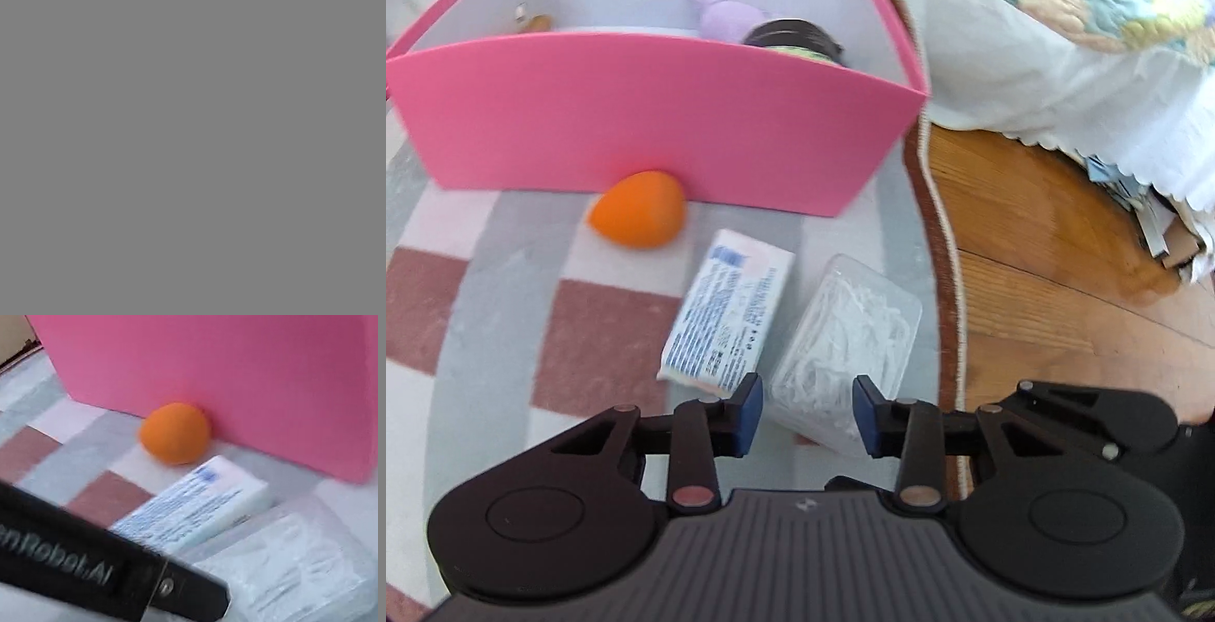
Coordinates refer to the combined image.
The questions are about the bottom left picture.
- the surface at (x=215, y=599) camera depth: 146 mm.
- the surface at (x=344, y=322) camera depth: 169 mm.
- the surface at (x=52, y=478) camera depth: 316 mm.
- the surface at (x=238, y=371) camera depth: 232 mm.
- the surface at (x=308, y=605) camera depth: 159 mm.
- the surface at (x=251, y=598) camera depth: 167 mm.
